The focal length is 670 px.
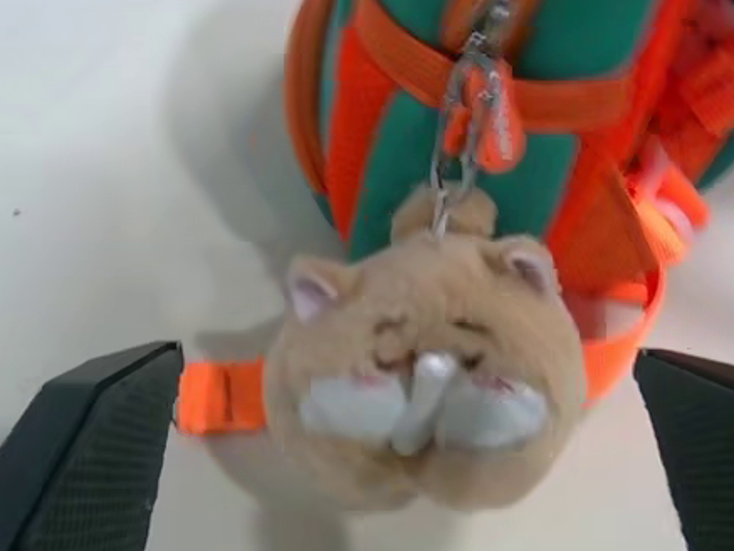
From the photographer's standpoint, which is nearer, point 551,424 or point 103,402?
point 103,402

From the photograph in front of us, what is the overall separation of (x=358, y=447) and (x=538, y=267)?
0.052 m

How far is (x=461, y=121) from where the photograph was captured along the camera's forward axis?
0.435 ft

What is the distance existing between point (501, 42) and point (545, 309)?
0.053 meters

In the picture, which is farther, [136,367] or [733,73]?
[733,73]

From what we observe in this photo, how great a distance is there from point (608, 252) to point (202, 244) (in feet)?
0.444

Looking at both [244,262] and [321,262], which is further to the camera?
[244,262]

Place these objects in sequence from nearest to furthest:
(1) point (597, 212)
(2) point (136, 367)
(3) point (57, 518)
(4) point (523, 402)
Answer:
1. (3) point (57, 518)
2. (2) point (136, 367)
3. (4) point (523, 402)
4. (1) point (597, 212)

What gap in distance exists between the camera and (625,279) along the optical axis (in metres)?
0.193

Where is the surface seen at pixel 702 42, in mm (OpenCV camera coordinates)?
(101, -70, 203)

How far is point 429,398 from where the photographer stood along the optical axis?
0.415ft

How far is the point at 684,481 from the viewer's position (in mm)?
89

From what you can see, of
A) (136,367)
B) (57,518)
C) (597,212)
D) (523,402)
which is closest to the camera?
(57,518)

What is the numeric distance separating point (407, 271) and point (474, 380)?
2.5 cm

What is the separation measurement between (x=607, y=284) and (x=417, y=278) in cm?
8.9

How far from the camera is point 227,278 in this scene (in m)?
0.227

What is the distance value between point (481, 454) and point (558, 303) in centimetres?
3.6

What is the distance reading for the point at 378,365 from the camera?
13.0 centimetres

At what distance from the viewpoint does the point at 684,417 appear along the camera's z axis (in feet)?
0.295

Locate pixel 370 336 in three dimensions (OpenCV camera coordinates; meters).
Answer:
(0.001, 0.012, 0.129)

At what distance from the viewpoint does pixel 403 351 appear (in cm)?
12.8

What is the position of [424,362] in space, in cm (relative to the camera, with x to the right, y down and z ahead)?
(1.1, 1.6, 12.5)

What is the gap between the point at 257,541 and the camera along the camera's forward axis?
0.169 metres
